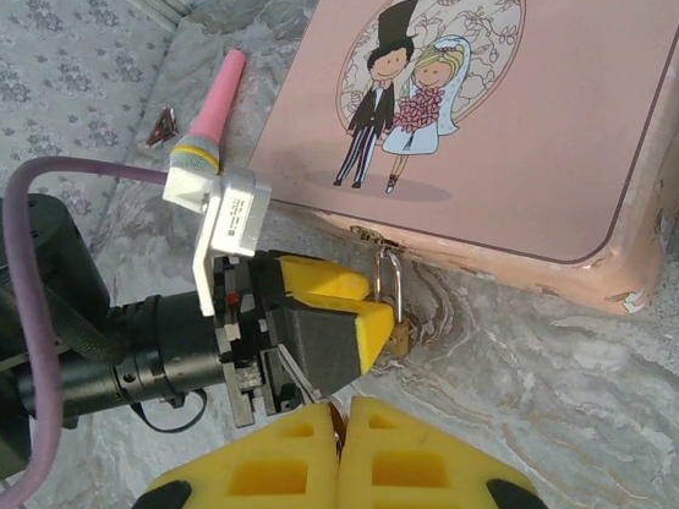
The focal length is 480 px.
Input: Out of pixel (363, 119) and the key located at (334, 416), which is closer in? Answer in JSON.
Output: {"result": "key located at (334, 416)"}
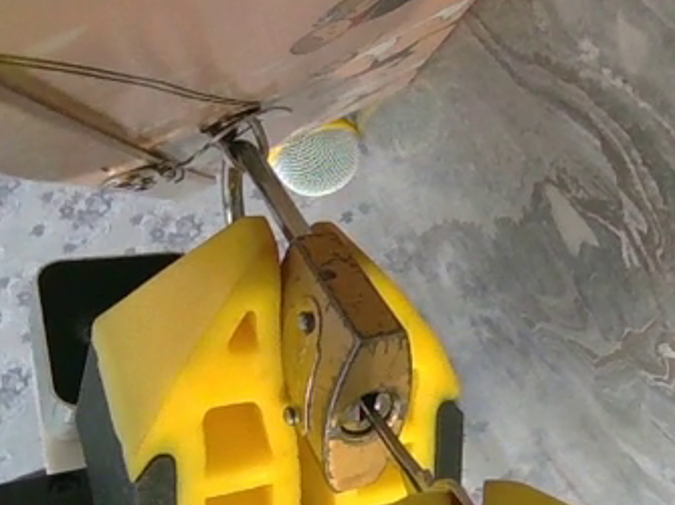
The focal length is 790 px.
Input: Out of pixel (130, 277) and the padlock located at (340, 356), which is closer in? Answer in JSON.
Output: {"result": "padlock located at (340, 356)"}
